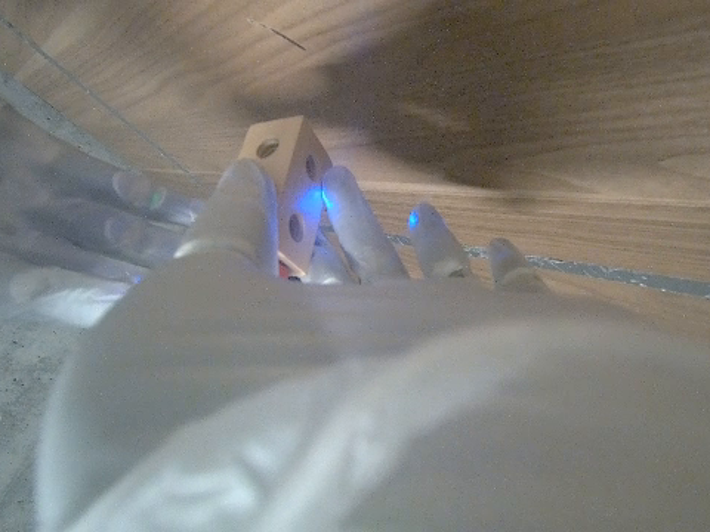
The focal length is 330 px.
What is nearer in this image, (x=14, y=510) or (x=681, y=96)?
(x=681, y=96)

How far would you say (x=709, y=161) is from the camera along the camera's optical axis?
121 mm

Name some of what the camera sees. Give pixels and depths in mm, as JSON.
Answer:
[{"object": "block", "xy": [284, 155], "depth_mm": 135}]

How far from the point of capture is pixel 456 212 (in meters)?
0.244

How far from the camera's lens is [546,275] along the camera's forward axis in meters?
0.251

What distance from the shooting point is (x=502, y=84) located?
14.4 cm

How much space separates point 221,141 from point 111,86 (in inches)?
5.22

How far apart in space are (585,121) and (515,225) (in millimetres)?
90

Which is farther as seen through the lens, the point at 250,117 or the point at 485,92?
the point at 250,117

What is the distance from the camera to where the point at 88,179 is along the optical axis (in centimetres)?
18.3

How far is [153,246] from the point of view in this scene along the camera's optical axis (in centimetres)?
19.1

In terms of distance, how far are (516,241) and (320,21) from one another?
0.180m

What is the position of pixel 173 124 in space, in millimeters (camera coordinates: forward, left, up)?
(383, 192, 139)

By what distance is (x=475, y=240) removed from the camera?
0.862ft

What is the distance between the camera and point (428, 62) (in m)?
0.155

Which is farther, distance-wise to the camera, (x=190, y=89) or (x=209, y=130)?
(x=209, y=130)

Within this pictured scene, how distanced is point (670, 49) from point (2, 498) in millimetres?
979

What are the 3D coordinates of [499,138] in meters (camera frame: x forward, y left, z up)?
(0.168, -0.077, 0.062)
